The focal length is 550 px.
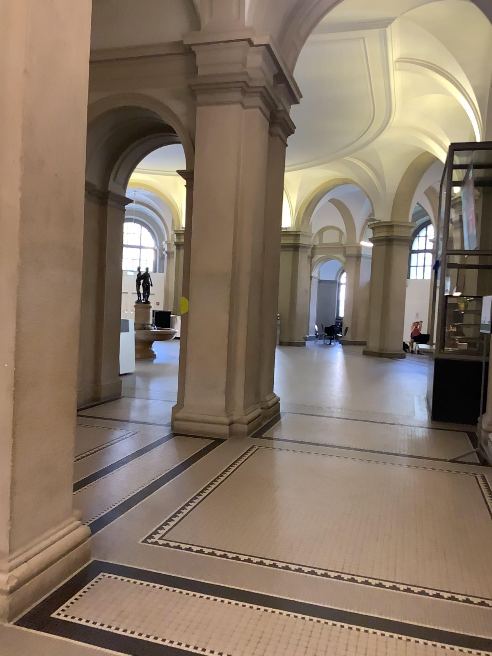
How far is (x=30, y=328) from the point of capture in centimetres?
275

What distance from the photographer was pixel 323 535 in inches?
148

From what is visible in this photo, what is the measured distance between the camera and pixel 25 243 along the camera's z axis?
2717mm

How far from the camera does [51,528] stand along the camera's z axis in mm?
2994

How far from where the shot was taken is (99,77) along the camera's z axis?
10.8 feet

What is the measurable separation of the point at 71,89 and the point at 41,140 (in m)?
0.35

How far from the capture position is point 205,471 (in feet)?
16.3

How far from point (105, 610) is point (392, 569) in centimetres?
171

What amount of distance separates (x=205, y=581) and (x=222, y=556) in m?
0.33

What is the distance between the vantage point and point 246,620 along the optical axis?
8.93 ft

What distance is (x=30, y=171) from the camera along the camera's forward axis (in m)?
2.78

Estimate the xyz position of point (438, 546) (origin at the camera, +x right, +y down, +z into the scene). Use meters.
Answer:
(1.32, 1.53, 3.72)

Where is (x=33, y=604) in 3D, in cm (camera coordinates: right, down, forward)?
(-106, 142, 273)

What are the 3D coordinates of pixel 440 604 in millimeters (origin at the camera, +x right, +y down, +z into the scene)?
(1062, 1541, 2963)

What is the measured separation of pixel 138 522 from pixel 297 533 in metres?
1.11

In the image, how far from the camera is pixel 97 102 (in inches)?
132
